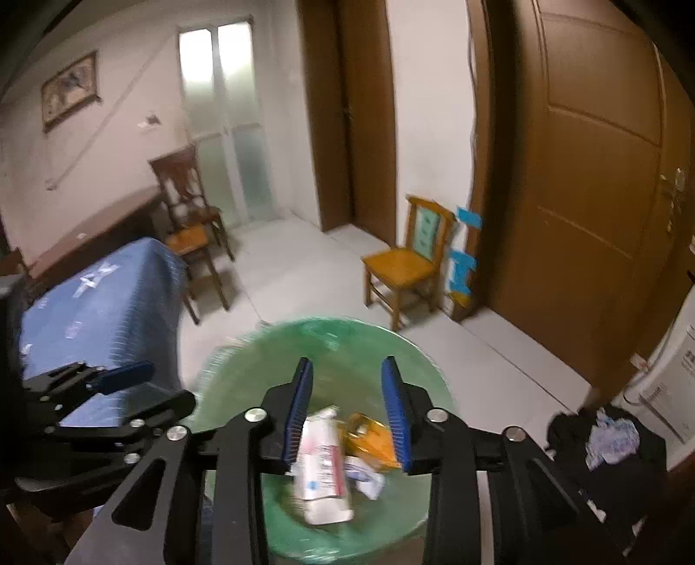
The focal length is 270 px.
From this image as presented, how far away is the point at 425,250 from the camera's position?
1274mm

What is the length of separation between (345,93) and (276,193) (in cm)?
113.1

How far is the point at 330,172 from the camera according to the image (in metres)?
1.90

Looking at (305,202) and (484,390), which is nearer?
(484,390)

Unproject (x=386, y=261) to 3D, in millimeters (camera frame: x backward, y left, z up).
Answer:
(-1250, -178, 154)

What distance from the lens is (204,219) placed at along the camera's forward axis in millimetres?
1625

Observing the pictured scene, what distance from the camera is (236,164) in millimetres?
2008

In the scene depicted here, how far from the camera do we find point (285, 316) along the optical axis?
4.764 feet

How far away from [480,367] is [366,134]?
161.1 centimetres

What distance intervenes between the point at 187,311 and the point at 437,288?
4.977ft

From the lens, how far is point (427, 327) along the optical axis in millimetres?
1309

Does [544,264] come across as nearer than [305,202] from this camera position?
Yes

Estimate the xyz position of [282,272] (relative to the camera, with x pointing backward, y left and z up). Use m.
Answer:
(-1.782, 0.451, 0.151)

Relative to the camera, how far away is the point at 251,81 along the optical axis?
1.64 metres

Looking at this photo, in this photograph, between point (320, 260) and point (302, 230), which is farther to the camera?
point (302, 230)

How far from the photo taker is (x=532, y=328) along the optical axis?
3.770ft

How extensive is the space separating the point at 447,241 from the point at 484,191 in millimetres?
326

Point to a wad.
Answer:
[613, 437]
